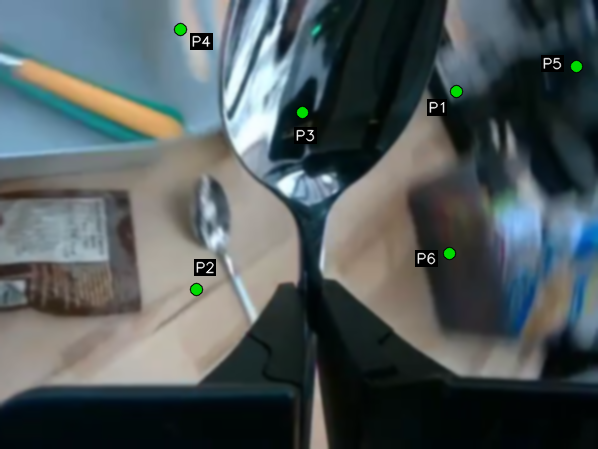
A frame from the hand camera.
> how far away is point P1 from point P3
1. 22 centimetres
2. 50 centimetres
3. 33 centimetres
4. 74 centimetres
2. 50 centimetres
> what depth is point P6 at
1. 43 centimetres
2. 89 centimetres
1. 43 centimetres
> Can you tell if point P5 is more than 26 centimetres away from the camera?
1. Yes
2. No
1. Yes
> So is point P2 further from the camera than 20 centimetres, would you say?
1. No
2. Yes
2. Yes
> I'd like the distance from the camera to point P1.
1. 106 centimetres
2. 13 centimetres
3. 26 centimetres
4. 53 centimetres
4. 53 centimetres
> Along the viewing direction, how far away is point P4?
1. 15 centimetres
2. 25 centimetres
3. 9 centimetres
2. 25 centimetres
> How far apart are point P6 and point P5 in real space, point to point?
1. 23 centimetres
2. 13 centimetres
1. 23 centimetres
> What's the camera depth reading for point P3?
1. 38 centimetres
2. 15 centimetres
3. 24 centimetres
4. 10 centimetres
4. 10 centimetres
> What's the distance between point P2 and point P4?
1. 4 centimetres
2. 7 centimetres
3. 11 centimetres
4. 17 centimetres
4. 17 centimetres
